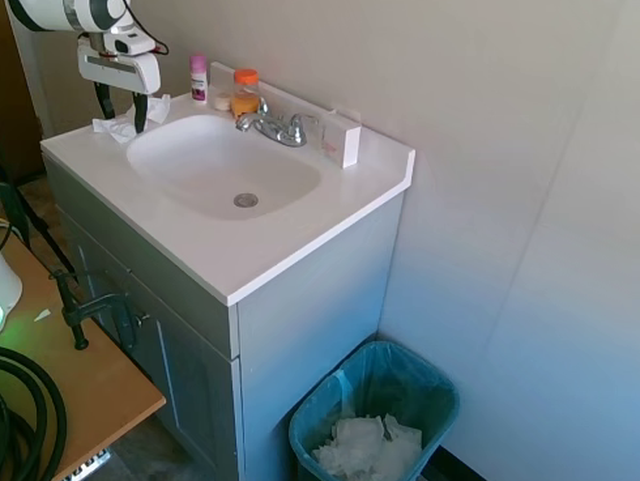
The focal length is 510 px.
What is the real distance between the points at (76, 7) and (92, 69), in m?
0.220
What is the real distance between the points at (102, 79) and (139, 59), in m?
0.130
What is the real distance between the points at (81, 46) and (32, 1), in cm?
18.9
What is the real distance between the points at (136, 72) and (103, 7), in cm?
15.2
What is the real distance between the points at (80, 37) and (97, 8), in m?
0.228
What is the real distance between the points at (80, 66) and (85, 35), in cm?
6.6
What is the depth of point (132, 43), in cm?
97.1
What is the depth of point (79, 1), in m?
0.857
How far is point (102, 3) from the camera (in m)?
0.870
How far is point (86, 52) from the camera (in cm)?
105.2
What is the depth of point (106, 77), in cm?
105.4
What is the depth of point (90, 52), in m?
1.045
